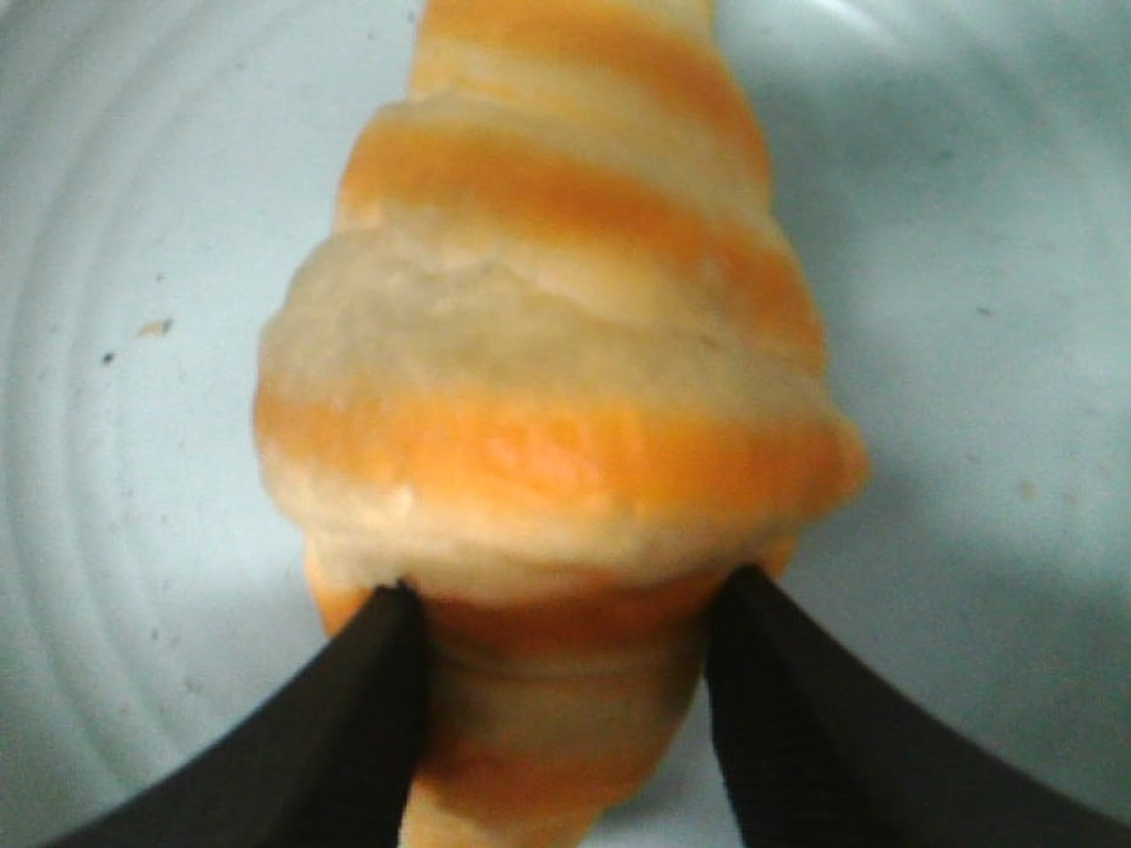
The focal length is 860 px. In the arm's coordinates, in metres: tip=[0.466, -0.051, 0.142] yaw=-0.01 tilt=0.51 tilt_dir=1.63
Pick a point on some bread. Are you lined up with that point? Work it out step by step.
Bread: pixel (546, 407)
Spot straight below the gripper: (577, 640)
Gap right in the image ≈ -0.001 m
Gap up in the image ≈ 0.028 m
Image right, in the arm's axes = (cos(yaw), sin(yaw)) = (cos(-0.01), sin(-0.01)) = (1.000, -0.010)
Image up, in the arm's axes = (-sin(yaw), cos(yaw)) = (0.010, 1.000)
Move = gap right · image right + gap up · image up = -0.001 · (1.000, -0.010) + 0.028 · (0.010, 1.000) = (-0.001, 0.028) m
Goal = tip + move = (0.466, -0.051) + (-0.001, 0.028) = (0.465, -0.023) m
Distance to move = √((-0.001)² + 0.028²) = 0.028 m
Lined up (within 0.02 m)? 0.028 ≥ 0.02, so no
